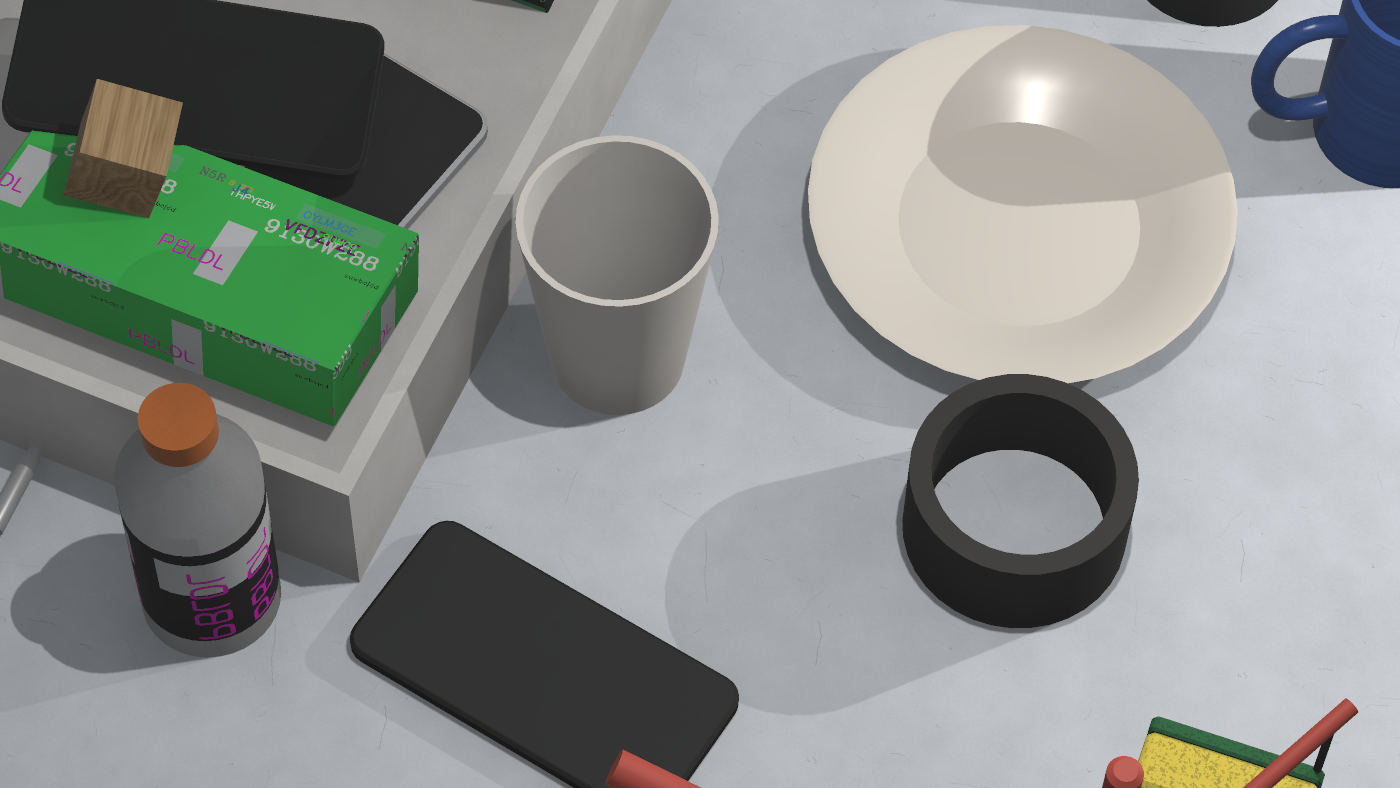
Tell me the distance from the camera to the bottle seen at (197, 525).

1.57 metres

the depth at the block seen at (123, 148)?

1.68 metres

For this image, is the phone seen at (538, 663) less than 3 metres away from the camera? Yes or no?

yes

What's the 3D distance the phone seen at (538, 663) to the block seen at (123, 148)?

0.28 metres

